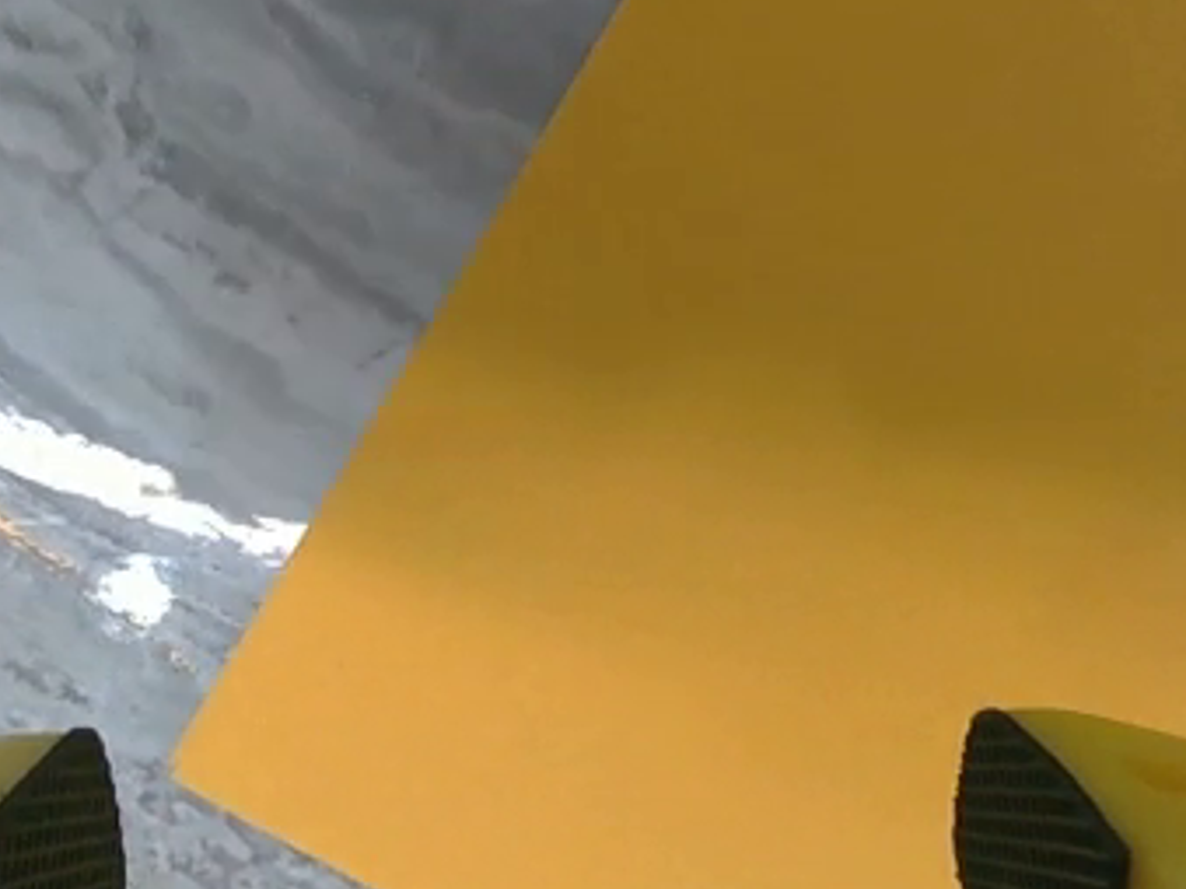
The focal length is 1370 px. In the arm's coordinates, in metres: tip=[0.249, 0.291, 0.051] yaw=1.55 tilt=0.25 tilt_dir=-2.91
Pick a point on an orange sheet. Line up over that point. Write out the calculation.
Orange sheet: pixel (1058, 267)
Spot straight below the gripper: (559, 565)
Gap right in the image: about 0.044 m
Gap up in the image: about 0.029 m
Image right, in the arm's axes = (cos(yaw), sin(yaw)) = (cos(1.55), sin(1.55)) = (0.021, 1.000)
Image up, in the arm's axes = (-sin(yaw), cos(yaw)) = (-1.000, 0.021)
Move = gap right * image right + gap up * image up = 0.044 * (0.021, 1.000) + 0.029 * (-1.000, 0.021) = (-0.028, 0.045) m
Target = tip + move = (0.249, 0.291) + (-0.028, 0.045) = (0.221, 0.336) m
Length of the move = sqrt((-0.028)^2 + 0.045^2) = 0.053 m
Lined up to begin with (within 0.02 m)? 0.053 >= 0.02, so no
